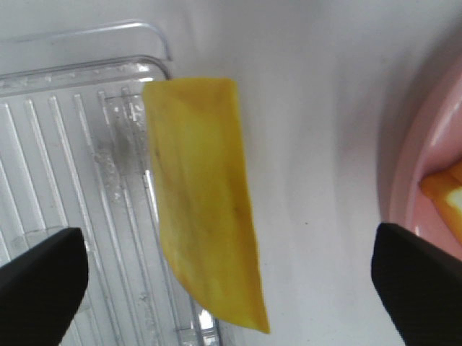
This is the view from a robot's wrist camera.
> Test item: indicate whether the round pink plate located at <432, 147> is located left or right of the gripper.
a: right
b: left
a
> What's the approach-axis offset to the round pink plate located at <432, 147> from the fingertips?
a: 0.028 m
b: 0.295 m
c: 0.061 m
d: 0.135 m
c
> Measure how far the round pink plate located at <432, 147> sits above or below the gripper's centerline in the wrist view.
up: 0.015 m
